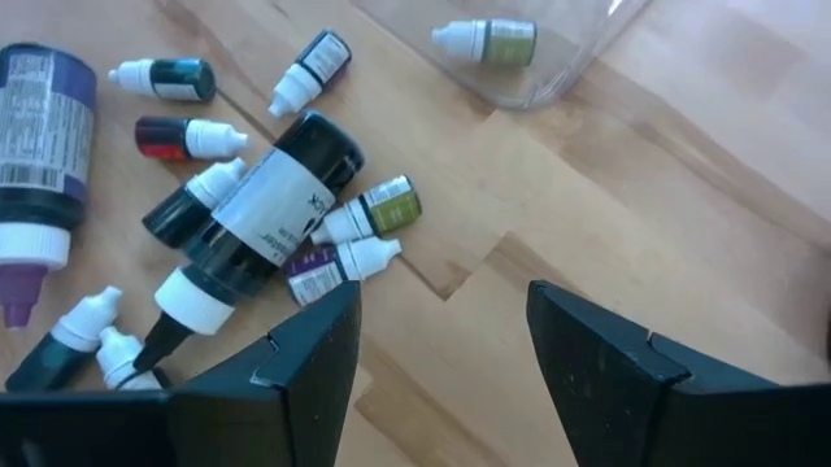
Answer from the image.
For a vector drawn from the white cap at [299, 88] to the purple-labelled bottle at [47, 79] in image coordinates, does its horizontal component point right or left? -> left
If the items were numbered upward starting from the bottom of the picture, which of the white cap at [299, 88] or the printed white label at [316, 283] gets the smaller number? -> the printed white label
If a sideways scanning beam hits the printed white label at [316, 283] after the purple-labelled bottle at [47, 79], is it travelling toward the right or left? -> right
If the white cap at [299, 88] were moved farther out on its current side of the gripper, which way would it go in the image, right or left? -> left
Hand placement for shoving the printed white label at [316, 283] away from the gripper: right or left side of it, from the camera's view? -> right
